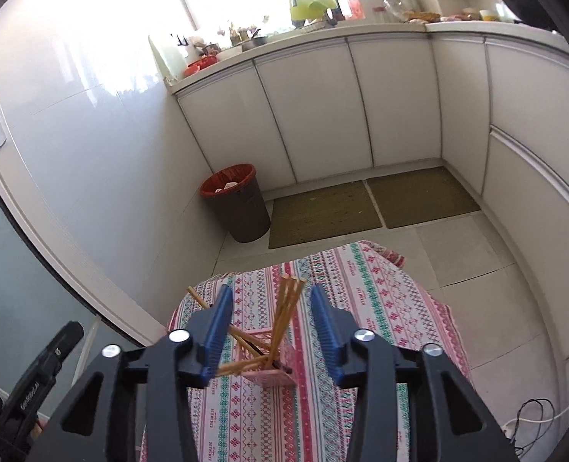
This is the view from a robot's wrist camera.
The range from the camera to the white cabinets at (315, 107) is 92.6 centimetres.
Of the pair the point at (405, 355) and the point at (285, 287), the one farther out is the point at (285, 287).
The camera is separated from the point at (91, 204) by 45.6 centimetres.
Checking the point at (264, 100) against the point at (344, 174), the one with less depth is the point at (264, 100).
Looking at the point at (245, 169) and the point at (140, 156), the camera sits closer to the point at (140, 156).
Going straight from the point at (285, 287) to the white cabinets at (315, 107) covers 90.3 centimetres.
